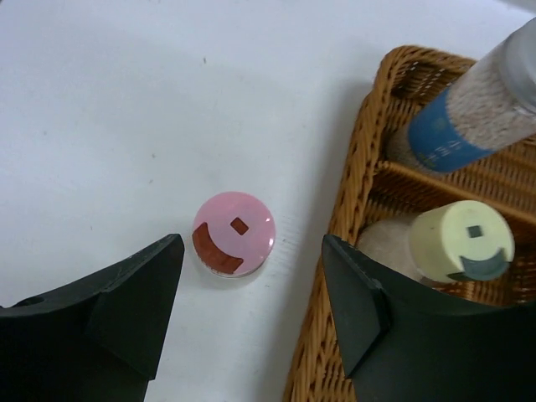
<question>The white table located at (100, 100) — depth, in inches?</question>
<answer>12.0 inches.</answer>
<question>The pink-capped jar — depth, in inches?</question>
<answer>7.1 inches.</answer>
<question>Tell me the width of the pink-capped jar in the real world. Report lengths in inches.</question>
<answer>1.8 inches.</answer>
